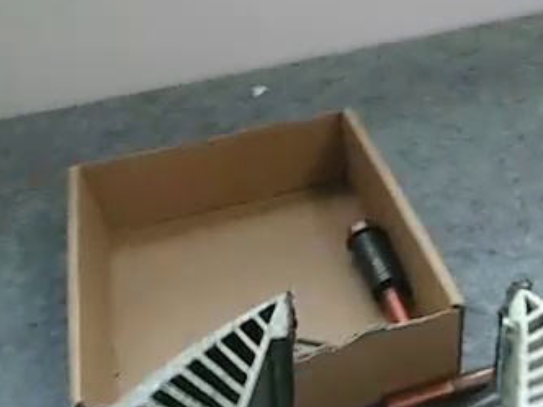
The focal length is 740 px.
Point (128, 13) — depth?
0.496 metres.

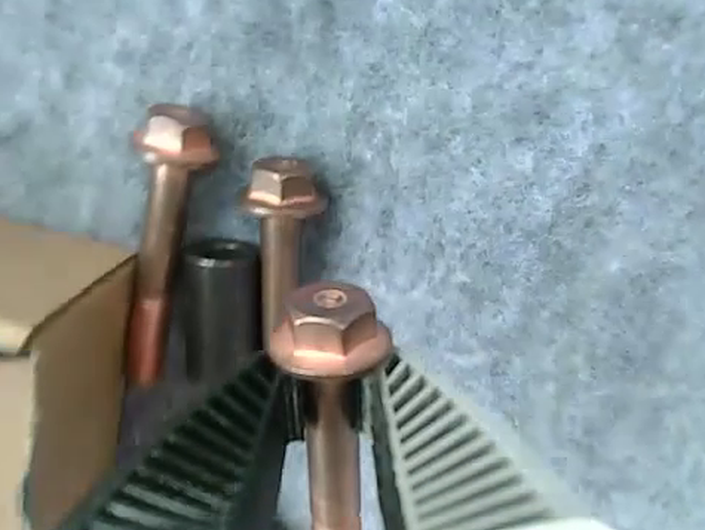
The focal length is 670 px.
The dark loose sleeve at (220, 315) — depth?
0.157 metres.

